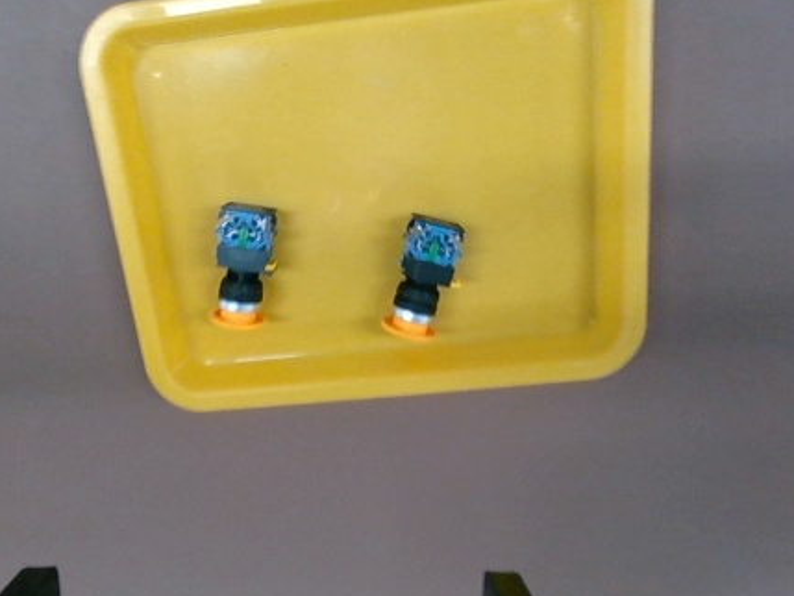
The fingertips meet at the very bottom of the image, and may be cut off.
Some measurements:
On which side, left or right, of the fingers is the yellow tray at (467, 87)? Tell me briefly. -> Right, no doubt.
How far should I advance the hand so its fingertips are level with the yellow tray? Answer in metres. Tell me briefly. -> About 0.303 m along the axis.
Tell me the up/down offset of the yellow tray relative to the end effector's line of sight in the wrist image. Answer in metres. Tell me briefly. -> A correction of 0.175 m up.
